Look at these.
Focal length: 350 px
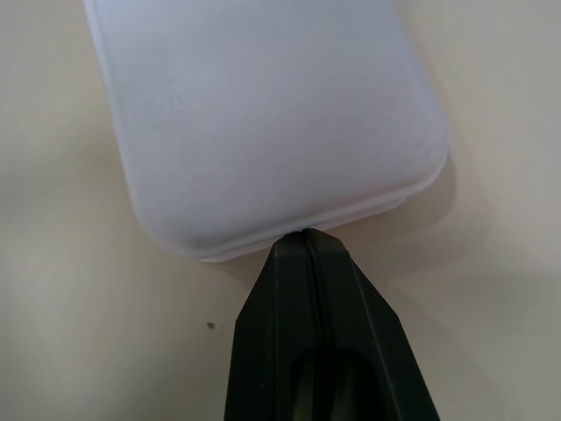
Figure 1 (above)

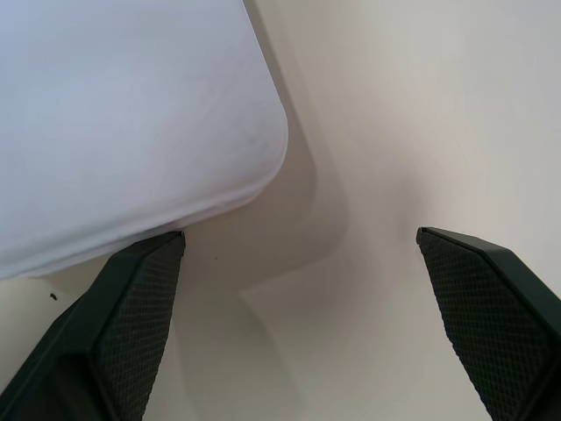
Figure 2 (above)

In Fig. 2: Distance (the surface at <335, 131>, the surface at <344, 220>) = 0.029 meters.
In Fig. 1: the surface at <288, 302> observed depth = 0.063 meters.
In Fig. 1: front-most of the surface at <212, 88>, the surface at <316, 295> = The surface at <316, 295>.
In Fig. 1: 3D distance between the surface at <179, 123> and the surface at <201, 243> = 0.030 meters.
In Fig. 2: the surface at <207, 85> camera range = 0.087 meters.
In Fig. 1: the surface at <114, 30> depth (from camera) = 0.092 meters.
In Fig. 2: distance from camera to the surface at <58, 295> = 0.093 meters.
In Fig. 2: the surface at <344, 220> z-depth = 0.110 meters.
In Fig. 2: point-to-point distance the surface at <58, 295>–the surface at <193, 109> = 0.062 meters.
